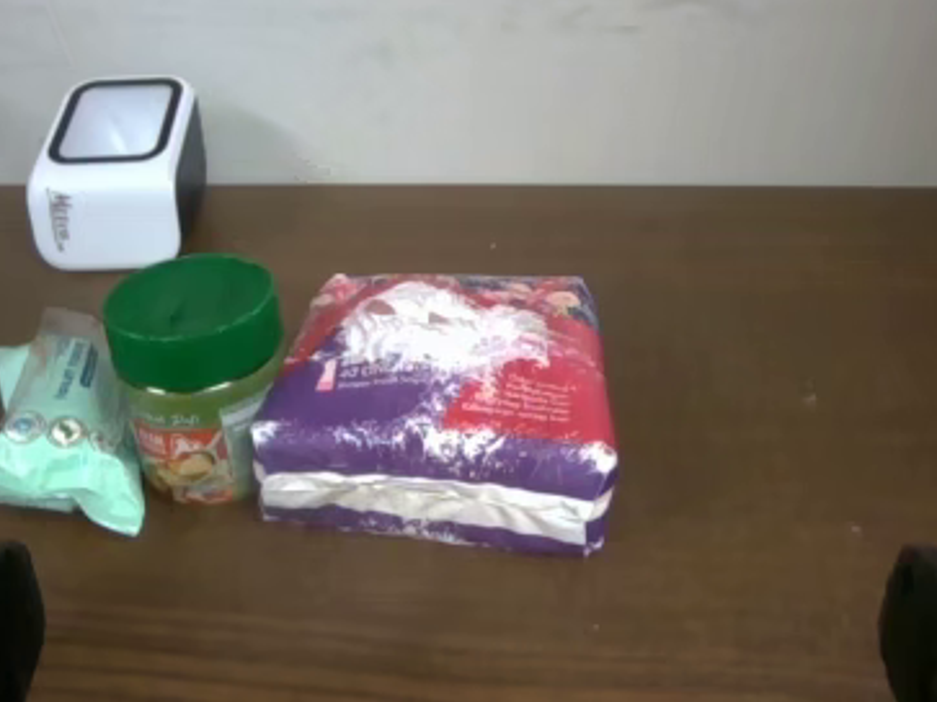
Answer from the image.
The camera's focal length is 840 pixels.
[request] What's the approach distance from the fingertips to the green lid in meters? Reply in plain English.
[reply] 0.204 meters from the fingertips.
[request] Which side would I find the green lid on relative to my fingers, left or right? Reply in plain English.
[reply] Easy: left.
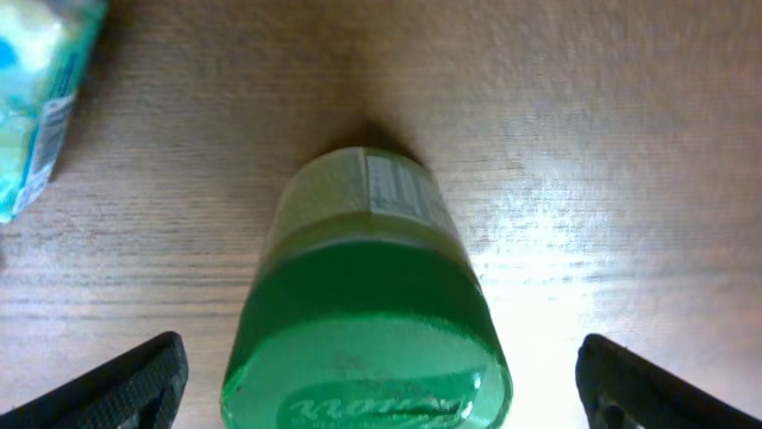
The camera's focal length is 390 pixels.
[request] What's the approach distance from the fingertips to the green packet at <49, 28> in meters? Reply in plain English.
[reply] 0.034 meters from the fingertips.
[request] Which side would I find the green packet at <49, 28> on relative to my fingers, left or right? Reply in plain English.
[reply] Easy: left.
